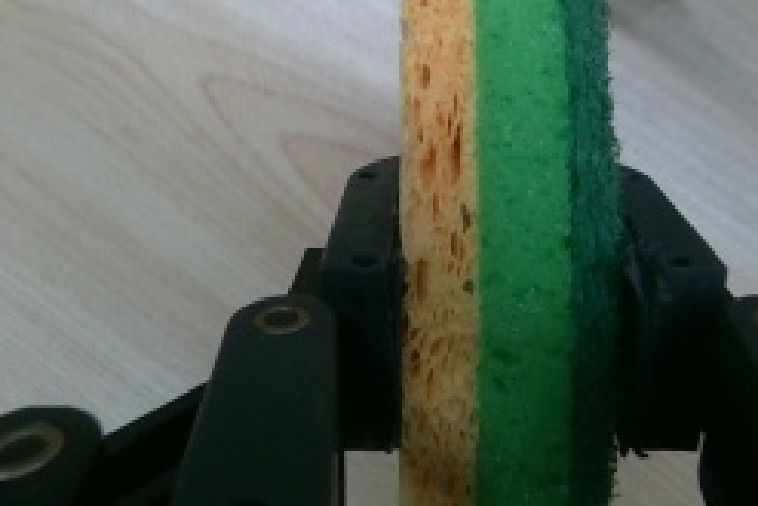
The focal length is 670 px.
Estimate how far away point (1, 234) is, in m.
0.19
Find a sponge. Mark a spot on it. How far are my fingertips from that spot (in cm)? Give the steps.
Where the fingertips would meet: pixel (490, 207), depth ≈ 11.2 cm
Sponge: pixel (507, 185), depth ≈ 7.8 cm
Forward = object depth - fingertip depth = 7.8 - 11.2 = -3.4 cm
Right of the fingertips ≈ -0.1 cm
Down from the fingertips ≈ -0.4 cm
Distance = sqrt(forward^2 + right^2 + down^2) = sqrt((-3.4)^2 + (-0.1)^2 + (-0.4)^2) = 3.4 cm
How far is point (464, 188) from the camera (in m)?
0.08
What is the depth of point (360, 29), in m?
0.19
